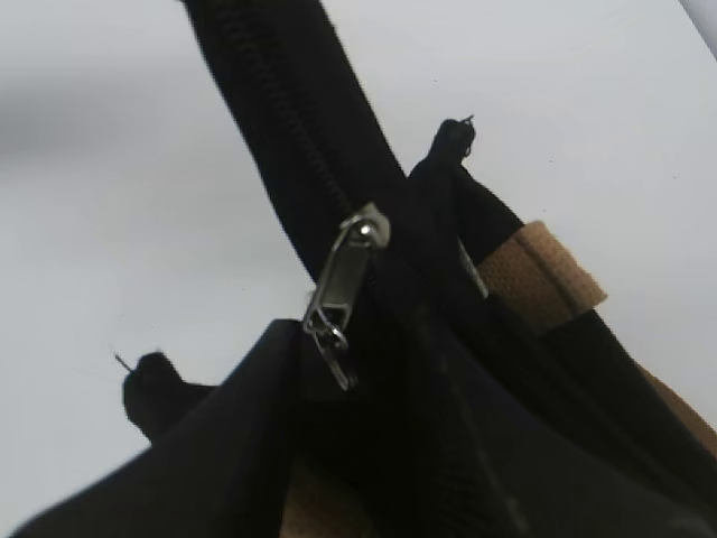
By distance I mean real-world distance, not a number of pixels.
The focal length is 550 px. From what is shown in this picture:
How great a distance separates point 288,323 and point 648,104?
354mm

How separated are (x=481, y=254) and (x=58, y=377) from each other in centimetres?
23.4

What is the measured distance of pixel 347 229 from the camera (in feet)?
0.38

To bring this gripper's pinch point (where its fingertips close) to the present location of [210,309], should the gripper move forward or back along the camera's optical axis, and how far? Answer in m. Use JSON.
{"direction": "forward", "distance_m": 0.181}

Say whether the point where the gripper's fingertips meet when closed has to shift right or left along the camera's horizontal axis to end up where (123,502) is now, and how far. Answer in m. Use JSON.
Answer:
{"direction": "left", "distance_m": 0.025}

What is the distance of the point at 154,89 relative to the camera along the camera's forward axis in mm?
351

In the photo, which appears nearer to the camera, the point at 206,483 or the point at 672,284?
the point at 206,483

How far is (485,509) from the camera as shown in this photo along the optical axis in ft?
0.21

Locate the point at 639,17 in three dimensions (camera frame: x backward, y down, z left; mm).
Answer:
(-404, -169, -203)

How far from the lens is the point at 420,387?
0.341 feet

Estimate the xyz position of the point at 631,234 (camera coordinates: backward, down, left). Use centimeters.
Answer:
(-33.9, -0.8, -16.5)

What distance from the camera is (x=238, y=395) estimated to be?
86 mm

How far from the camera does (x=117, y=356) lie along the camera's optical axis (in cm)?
28.9

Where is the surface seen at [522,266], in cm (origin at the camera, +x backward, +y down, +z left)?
(-15.5, 0.5, -4.5)

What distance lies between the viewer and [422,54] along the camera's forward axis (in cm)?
37.7

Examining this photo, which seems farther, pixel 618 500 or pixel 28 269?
pixel 28 269

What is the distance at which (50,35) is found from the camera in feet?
1.18

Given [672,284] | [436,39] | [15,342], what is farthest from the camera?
[436,39]

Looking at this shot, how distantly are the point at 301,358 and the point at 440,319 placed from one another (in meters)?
0.03

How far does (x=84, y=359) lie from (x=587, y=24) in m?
0.39

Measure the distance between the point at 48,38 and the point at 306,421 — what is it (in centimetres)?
35.1

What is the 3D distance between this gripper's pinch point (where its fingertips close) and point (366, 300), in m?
0.01

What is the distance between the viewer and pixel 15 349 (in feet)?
0.94

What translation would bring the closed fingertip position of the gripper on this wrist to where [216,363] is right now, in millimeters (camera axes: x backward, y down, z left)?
(-171, 36, 75)

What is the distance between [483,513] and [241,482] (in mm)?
28

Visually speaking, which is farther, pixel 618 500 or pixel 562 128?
pixel 562 128

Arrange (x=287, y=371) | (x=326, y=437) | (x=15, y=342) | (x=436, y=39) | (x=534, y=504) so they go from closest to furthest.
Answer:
(x=534, y=504) → (x=287, y=371) → (x=326, y=437) → (x=15, y=342) → (x=436, y=39)
